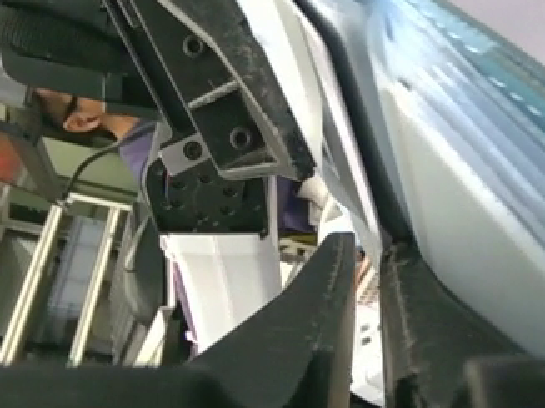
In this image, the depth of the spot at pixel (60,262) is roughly 4246mm.
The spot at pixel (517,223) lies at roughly 90mm from the camera.
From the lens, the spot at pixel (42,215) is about 4449mm away.
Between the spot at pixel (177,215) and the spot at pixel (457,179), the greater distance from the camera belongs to the spot at pixel (177,215).
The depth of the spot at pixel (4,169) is 766mm.
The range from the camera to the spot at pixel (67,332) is 4088mm.
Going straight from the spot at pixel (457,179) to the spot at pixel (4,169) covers 730mm.
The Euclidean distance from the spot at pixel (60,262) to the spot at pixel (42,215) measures 366mm.
